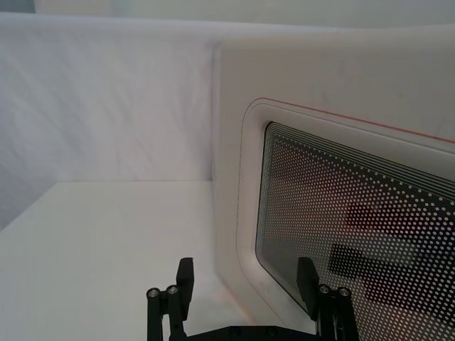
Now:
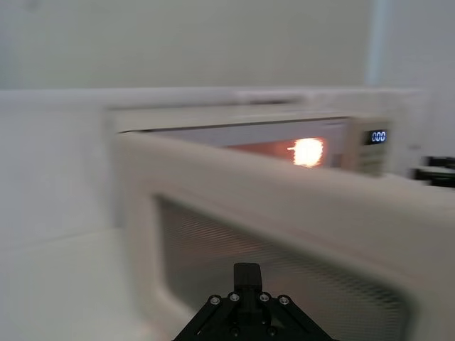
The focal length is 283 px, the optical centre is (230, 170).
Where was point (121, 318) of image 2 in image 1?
[198, 276]
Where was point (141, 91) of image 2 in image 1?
[254, 26]
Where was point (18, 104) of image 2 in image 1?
[128, 32]
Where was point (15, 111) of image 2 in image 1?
[125, 40]
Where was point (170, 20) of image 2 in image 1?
out of view
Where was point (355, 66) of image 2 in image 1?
out of view
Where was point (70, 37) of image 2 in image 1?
out of view
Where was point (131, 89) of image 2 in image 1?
[243, 24]
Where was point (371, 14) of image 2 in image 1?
out of view
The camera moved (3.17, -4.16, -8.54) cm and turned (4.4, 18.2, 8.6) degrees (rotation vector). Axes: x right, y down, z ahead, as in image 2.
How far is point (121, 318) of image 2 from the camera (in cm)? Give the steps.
Same point in image 1: (198, 276)
Lens distortion: small
With the camera's turn undone = (198, 276) rotated by (-4.4, -18.2, -8.6) degrees = (118, 323)
Disparity in y = 323 - 318 = 5 px, too small to triangulate
Depth by eye ≈ 38.4 cm
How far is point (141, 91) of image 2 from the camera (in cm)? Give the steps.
Same point in image 1: (254, 26)
Lens distortion: small
With the camera's turn undone = (254, 26) rotated by (-4.4, -18.2, -8.6) degrees = (143, 53)
Disparity in y = 53 - 91 = -38 px
Pixels from centre = 53 - 170 = -117 px
Depth = (focal length · move down - pixels from centre · move ahead) / disparity = (283 · (-4.16) - (-117) · (-8.54)) / (-38) = (-1177.28 - 999.18) / (-38) = -2176.46 / (-38) = 57.3 cm
